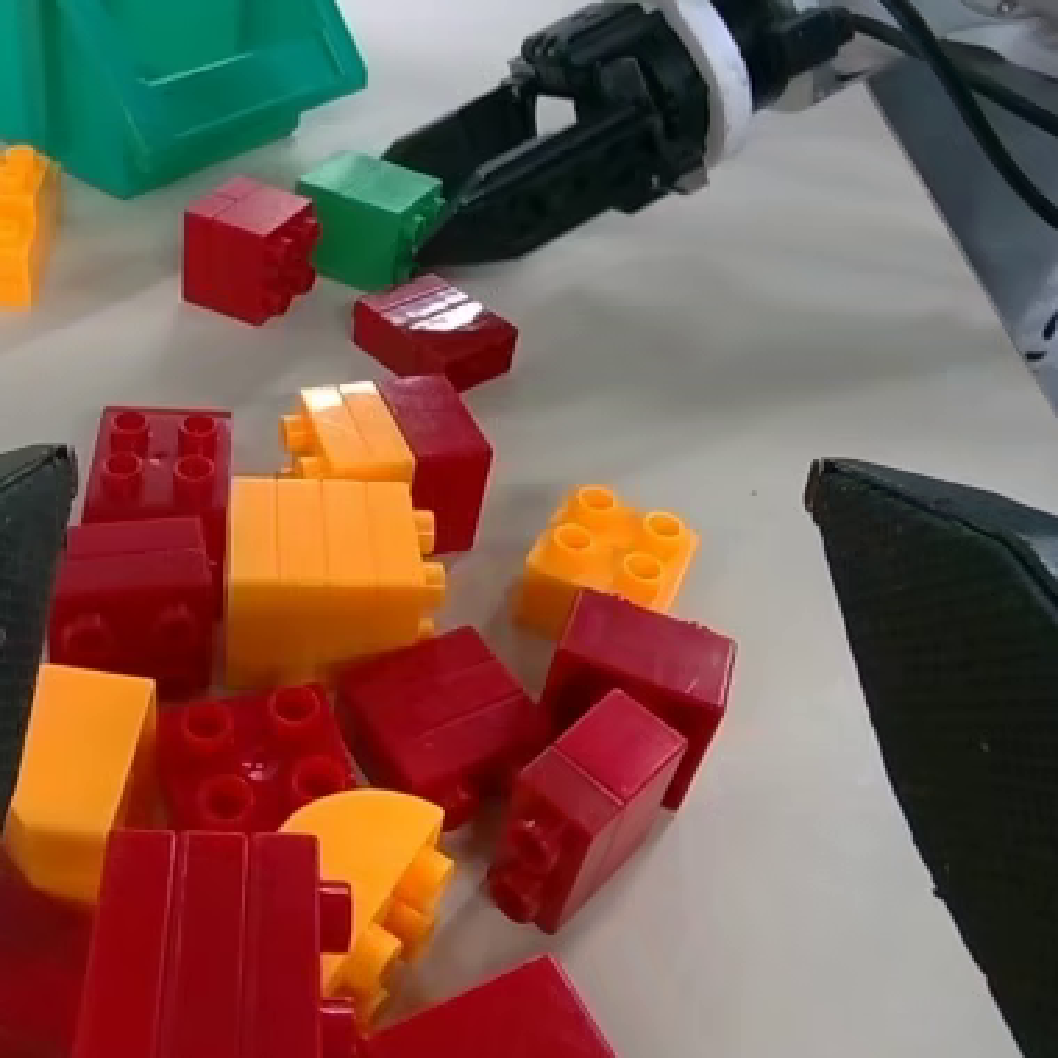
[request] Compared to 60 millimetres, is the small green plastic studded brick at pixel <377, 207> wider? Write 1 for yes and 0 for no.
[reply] 0
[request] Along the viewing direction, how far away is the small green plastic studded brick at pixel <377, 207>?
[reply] 0.346 metres
